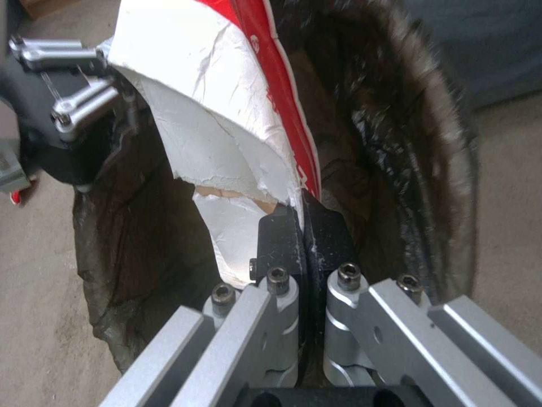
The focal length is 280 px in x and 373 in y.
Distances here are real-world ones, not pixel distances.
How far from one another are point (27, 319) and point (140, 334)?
0.563 meters

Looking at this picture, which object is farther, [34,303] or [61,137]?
[34,303]

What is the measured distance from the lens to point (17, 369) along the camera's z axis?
0.590 metres

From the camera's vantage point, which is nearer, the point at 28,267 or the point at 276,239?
the point at 276,239

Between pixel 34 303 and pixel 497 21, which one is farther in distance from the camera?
pixel 34 303

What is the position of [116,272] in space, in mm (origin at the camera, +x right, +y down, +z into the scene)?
(-174, 57, 307)

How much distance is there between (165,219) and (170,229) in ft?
0.039

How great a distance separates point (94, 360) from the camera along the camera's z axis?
22.22 inches

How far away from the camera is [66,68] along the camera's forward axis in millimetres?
261

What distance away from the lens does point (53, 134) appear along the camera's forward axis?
23.7cm

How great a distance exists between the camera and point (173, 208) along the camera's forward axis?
0.395 m

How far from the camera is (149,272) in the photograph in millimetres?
348

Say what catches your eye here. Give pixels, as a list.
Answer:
- wrapper (226, 129)

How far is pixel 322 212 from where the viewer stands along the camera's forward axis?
124 millimetres

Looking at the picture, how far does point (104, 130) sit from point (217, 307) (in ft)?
0.833

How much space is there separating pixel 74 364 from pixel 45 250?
280mm

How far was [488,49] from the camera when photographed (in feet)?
1.644

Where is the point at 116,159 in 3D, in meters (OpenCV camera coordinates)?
(-0.172, -0.038, 0.303)
